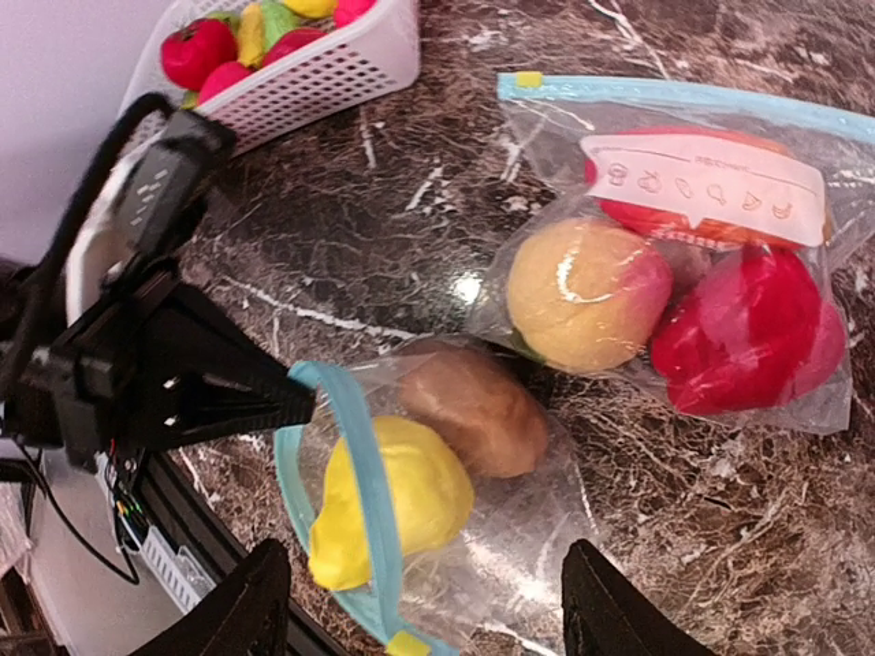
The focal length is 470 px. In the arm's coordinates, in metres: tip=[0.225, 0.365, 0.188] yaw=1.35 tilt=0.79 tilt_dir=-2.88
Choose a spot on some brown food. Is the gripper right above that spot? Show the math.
Brown food: pixel (462, 395)
Spot straight below the gripper: (557, 485)
Error right in the image: about -0.034 m
Error up in the image: about 0.049 m
Image right, in the arm's axes = (cos(yaw), sin(yaw)) = (cos(1.35), sin(1.35)) = (0.219, 0.976)
Image up, in the arm's axes = (-sin(yaw), cos(yaw)) = (-0.976, 0.219)
Move = error right * image right + error up * image up = -0.034 * (0.219, 0.976) + 0.049 * (-0.976, 0.219) = (-0.055, -0.022) m
New position = tip + move = (0.225, 0.365) + (-0.055, -0.022) = (0.170, 0.343) m
Length of the move = sqrt((-0.055)^2 + (-0.022)^2) = 0.059 m
Lined up (within 0.02 m)? 0.059 >= 0.02, so no
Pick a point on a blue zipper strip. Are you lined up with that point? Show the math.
Blue zipper strip: pixel (779, 110)
Spot straight below the gripper: (557, 485)
Error right in the image: about 0.142 m
Error up in the image: about 0.170 m
Image right, in the arm's axes = (cos(yaw), sin(yaw)) = (cos(1.35), sin(1.35)) = (0.219, 0.976)
Image up, in the arm's axes = (-sin(yaw), cos(yaw)) = (-0.976, 0.219)
Move = error right * image right + error up * image up = 0.142 * (0.219, 0.976) + 0.170 * (-0.976, 0.219) = (-0.135, 0.176) m
New position = tip + move = (0.225, 0.365) + (-0.135, 0.176) = (0.090, 0.541) m
Length of the move = sqrt((-0.135)^2 + 0.176^2) = 0.222 m
Lined up (within 0.02 m)? 0.222 >= 0.02, so no
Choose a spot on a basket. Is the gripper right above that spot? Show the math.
Basket: pixel (365, 60)
Spot straight below the gripper: (557, 485)
Error right in the image: about -0.098 m
Error up in the image: about 0.283 m
Image right, in the arm's axes = (cos(yaw), sin(yaw)) = (cos(1.35), sin(1.35)) = (0.219, 0.976)
Image up, in the arm's axes = (-sin(yaw), cos(yaw)) = (-0.976, 0.219)
Move = error right * image right + error up * image up = -0.098 * (0.219, 0.976) + 0.283 * (-0.976, 0.219) = (-0.298, -0.034) m
New position = tip + move = (0.225, 0.365) + (-0.298, -0.034) = (-0.073, 0.331) m
Length of the move = sqrt((-0.298)^2 + (-0.034)^2) = 0.300 m
Lined up (within 0.02 m)? 0.300 >= 0.02, so no
